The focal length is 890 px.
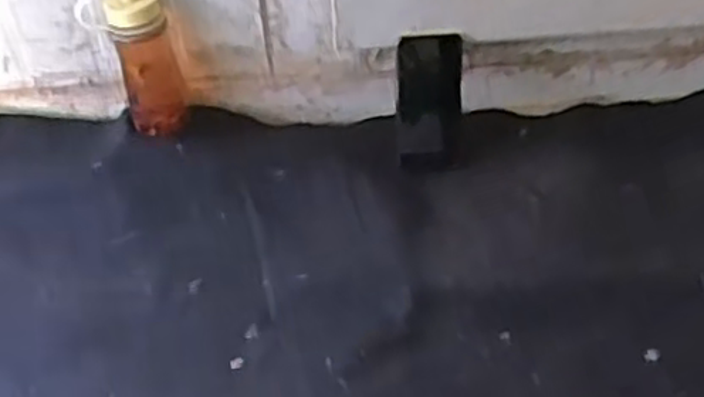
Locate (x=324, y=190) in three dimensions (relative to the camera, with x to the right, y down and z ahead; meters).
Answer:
(-0.034, -0.010, 1.090)

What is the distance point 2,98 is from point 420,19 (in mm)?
564

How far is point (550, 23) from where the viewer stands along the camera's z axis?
3.578 feet

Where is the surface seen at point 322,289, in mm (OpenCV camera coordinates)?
(-32, 102, 995)

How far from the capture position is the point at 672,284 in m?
0.976

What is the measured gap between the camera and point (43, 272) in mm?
1058

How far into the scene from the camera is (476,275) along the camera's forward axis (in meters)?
1.000

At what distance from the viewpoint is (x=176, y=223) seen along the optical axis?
1.099 meters

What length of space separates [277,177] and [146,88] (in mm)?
193

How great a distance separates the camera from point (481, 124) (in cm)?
118.5

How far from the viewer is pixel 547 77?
1.169 metres

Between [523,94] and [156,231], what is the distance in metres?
0.503

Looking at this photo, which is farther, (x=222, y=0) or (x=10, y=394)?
(x=222, y=0)

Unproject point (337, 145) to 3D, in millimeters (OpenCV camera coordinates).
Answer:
(-18, -65, 1094)

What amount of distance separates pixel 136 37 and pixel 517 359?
0.568 metres

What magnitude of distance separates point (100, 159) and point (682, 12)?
2.396 feet

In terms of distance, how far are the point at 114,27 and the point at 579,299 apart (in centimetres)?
61.0

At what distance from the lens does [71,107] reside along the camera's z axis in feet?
3.882

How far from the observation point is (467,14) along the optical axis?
3.458ft

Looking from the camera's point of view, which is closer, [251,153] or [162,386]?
[162,386]

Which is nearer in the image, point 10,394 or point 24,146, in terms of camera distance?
point 10,394
